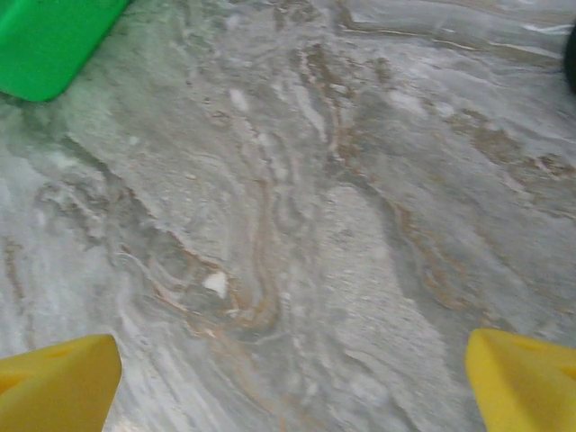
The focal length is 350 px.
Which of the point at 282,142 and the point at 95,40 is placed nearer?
the point at 282,142

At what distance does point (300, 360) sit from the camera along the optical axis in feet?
0.795

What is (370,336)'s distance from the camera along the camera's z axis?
239 mm

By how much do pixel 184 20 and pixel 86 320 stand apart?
337 millimetres

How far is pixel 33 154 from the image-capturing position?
14.69 inches

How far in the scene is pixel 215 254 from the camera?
28.5 centimetres

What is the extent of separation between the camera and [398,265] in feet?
0.829

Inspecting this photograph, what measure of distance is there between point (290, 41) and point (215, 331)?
0.937ft

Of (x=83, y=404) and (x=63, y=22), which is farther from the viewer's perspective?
(x=63, y=22)

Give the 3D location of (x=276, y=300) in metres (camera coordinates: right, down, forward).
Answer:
(-0.009, 0.062, 0.261)

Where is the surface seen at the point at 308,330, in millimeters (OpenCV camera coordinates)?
(13, 81, 249)

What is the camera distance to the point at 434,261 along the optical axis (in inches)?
9.78

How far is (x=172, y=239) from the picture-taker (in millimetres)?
299

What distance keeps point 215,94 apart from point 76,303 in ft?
0.752

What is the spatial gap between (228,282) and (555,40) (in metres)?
0.338

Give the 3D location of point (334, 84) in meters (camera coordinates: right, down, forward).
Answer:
(0.042, -0.122, 0.324)

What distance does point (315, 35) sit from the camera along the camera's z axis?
13.84 inches

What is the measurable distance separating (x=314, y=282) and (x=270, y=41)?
0.254 m

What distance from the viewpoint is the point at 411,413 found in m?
0.217

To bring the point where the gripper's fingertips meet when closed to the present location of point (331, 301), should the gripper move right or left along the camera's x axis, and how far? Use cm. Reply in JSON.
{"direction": "right", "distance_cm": 2.9}

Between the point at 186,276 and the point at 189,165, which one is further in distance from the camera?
the point at 189,165

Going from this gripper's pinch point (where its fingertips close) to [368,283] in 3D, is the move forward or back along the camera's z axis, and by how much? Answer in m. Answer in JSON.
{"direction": "forward", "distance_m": 0.159}

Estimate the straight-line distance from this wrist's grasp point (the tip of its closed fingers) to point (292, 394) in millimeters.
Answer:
165

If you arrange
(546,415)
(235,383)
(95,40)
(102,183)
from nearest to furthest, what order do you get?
(546,415) < (235,383) < (102,183) < (95,40)

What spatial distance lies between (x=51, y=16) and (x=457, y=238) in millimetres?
423

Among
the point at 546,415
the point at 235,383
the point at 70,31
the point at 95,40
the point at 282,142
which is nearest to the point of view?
the point at 546,415

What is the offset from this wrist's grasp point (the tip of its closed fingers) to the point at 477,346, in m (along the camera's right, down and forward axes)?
(0.047, -0.002, -0.004)
